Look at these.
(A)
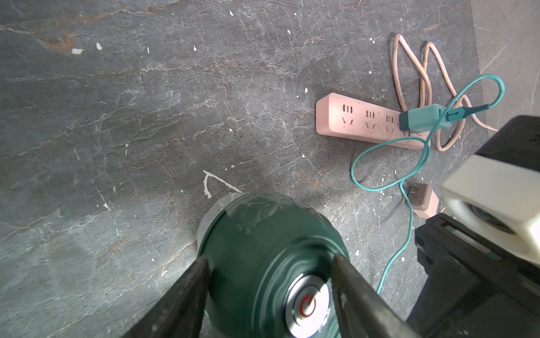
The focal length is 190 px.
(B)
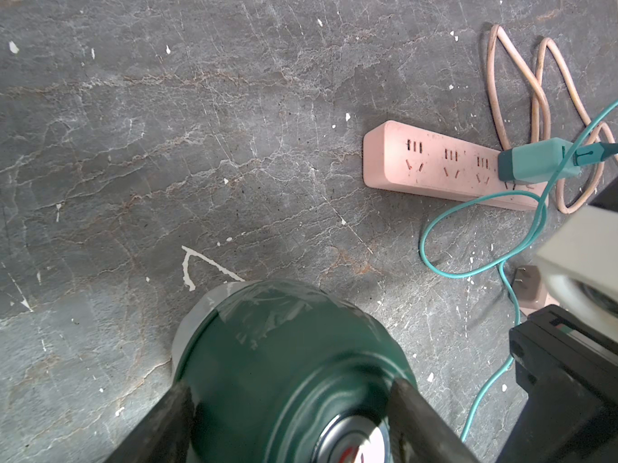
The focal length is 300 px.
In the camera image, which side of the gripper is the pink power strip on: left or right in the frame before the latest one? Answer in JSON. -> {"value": "right"}
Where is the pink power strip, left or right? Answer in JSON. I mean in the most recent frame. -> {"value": "right"}
